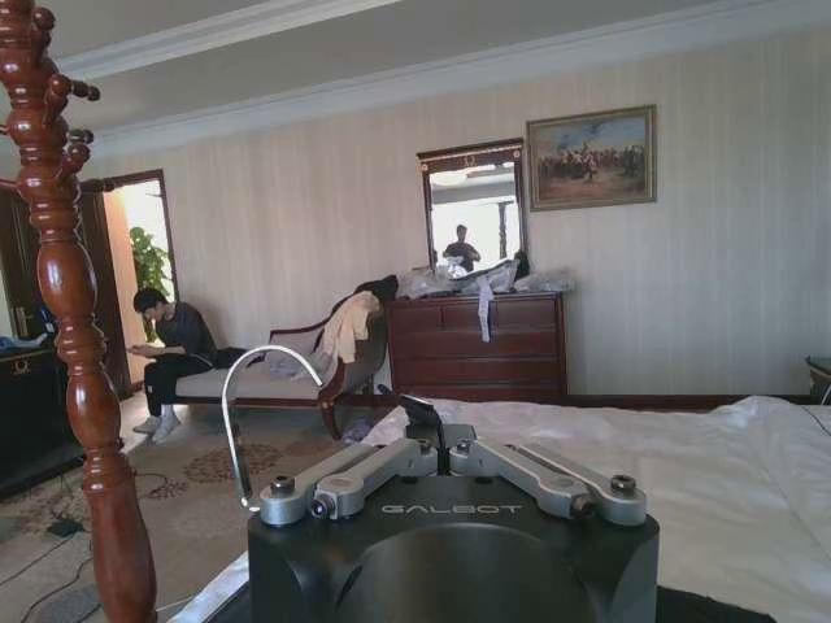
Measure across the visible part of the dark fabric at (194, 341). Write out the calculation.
Actual size: about 48.1 cm
Edges: (171, 317), (213, 361)
Size in pixels = sqrt((213 - 171)^2 + (361 - 317)^2) = 61 px
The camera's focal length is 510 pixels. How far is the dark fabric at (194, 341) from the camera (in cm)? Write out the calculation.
Distance = focal length * actual size / size in pixels = 510 * 48.1 / 61 = 402.1 cm
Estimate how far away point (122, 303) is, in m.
5.112
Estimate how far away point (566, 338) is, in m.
3.624
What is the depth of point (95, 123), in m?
4.285
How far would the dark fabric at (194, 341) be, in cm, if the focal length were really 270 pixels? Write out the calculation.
Distance = focal length * actual size / size in pixels = 270 * 48.1 / 61 = 212.9 cm
